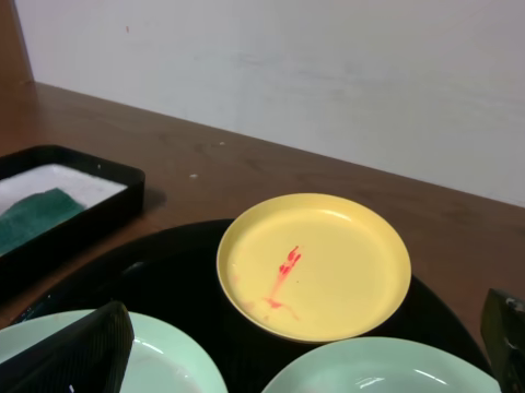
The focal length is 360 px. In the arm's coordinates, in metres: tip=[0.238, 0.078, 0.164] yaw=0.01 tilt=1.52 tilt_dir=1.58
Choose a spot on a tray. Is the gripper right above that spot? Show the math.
Tray: pixel (173, 277)
Going straight down, the gripper lands: below the picture
Offset right in the picture ≈ -0.104 m
Offset up in the picture ≈ 0.194 m
Picture right, in the arm's axes = (cos(yaw), sin(yaw)) = (cos(0.01), sin(0.01)) = (1.000, 0.010)
Picture up, in the arm's axes = (-sin(yaw), cos(yaw)) = (-0.010, 1.000)
Move = offset right × picture right + offset up × picture up = -0.104 × (1.000, 0.010) + 0.194 × (-0.010, 1.000) = (-0.106, 0.193) m
Goal = tip + move = (0.238, 0.078) + (-0.106, 0.193) = (0.132, 0.271) m
Length of the move = √((-0.106)² + 0.193²) = 0.220 m
Lined up (within 0.02 m)? 0.220 ≥ 0.02, so no
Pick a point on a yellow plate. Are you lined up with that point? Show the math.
Yellow plate: pixel (312, 262)
Going straight down, the gripper lands: below the picture
Offset right in the picture ≈ 0.027 m
Offset up in the picture ≈ 0.217 m
Picture right, in the arm's axes = (cos(yaw), sin(yaw)) = (cos(0.01), sin(0.01)) = (1.000, 0.010)
Picture up, in the arm's axes = (-sin(yaw), cos(yaw)) = (-0.010, 1.000)
Move = offset right × picture right + offset up × picture up = 0.027 × (1.000, 0.010) + 0.217 × (-0.010, 1.000) = (0.025, 0.217) m
Goal = tip + move = (0.238, 0.078) + (0.025, 0.217) = (0.263, 0.295) m
Length of the move = √(0.025² + 0.217²) = 0.218 m
Lined up (within 0.02 m)? 0.218 ≥ 0.02, so no
